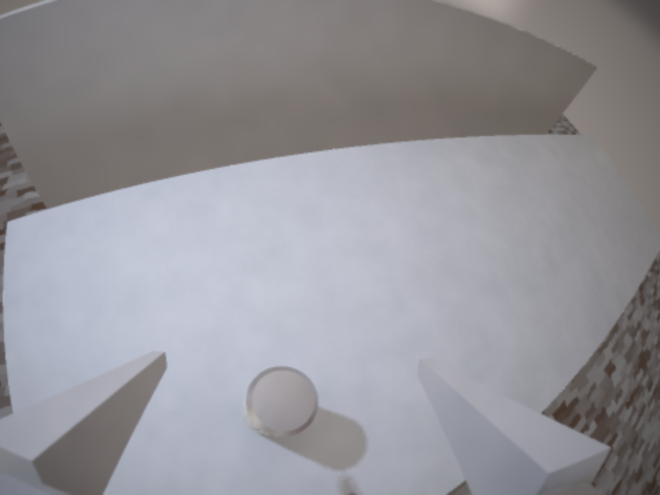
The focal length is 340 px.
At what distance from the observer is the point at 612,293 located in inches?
24.05

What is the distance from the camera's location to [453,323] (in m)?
0.454

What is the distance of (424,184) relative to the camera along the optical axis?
585 mm

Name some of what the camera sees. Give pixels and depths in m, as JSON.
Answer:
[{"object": "can", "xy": [279, 402], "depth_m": 0.223}]

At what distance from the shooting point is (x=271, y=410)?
21.8cm

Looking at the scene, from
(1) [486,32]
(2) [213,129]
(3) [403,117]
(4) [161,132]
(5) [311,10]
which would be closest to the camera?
(5) [311,10]

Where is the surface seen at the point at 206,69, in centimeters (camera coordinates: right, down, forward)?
(-20.1, -30.0, 49.3)

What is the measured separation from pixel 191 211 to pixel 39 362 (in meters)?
0.283

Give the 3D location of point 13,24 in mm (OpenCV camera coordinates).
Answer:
(-419, -306, 243)

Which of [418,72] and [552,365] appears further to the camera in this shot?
[418,72]

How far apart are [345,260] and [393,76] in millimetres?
479

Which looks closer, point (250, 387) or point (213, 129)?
point (250, 387)

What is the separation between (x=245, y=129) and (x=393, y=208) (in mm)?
347

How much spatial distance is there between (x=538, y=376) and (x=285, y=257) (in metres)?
0.432

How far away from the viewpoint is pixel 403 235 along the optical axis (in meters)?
0.510

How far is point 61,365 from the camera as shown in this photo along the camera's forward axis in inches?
11.24

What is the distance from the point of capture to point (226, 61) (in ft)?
1.628

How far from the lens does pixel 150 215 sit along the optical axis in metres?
0.415
